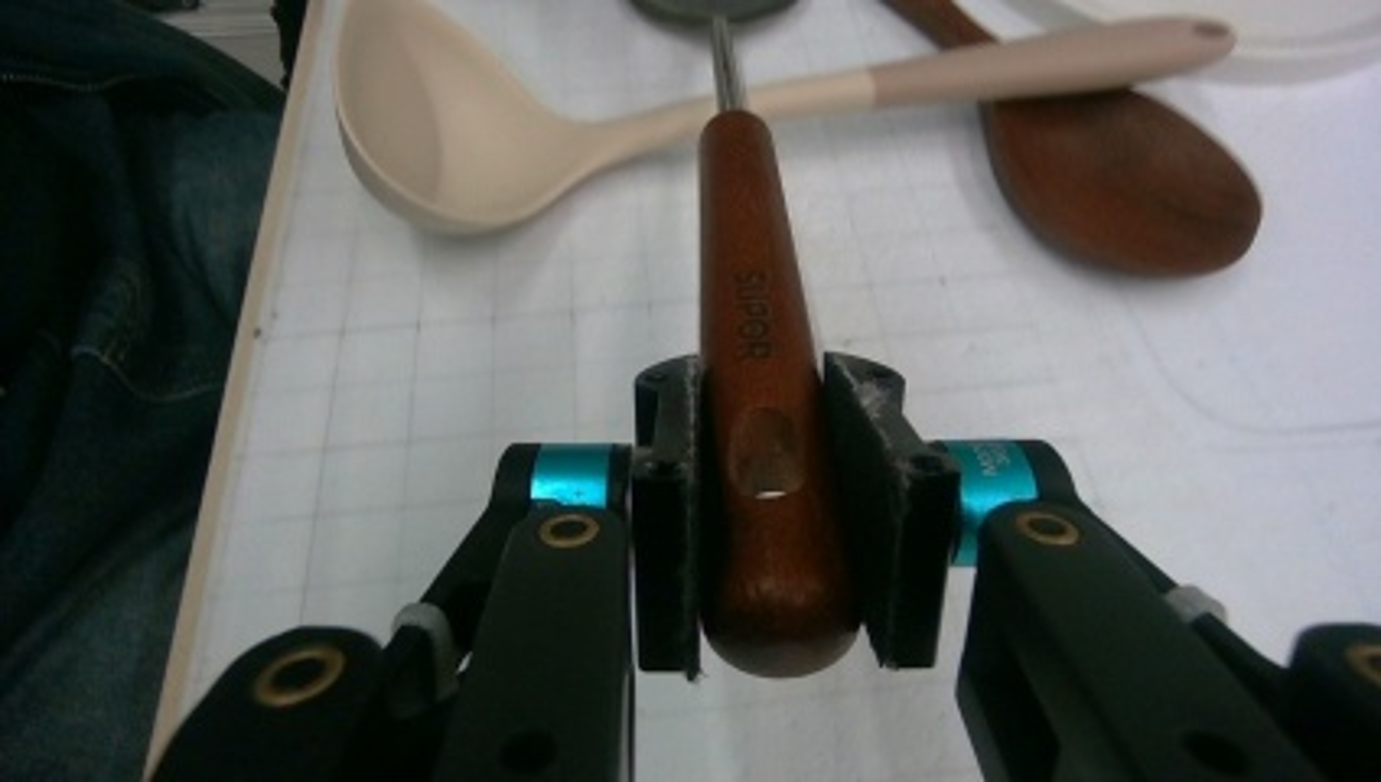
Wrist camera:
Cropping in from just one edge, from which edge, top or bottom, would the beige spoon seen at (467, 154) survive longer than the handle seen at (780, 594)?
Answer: bottom
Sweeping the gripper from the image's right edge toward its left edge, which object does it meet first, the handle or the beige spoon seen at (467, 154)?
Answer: the handle
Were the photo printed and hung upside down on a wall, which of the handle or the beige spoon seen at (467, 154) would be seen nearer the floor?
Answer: the beige spoon
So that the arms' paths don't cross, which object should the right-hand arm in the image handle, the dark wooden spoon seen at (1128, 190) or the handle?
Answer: the dark wooden spoon
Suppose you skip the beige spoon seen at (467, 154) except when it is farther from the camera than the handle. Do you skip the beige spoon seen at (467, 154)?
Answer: no
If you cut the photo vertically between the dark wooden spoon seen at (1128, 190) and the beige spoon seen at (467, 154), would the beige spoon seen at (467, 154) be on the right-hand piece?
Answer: no
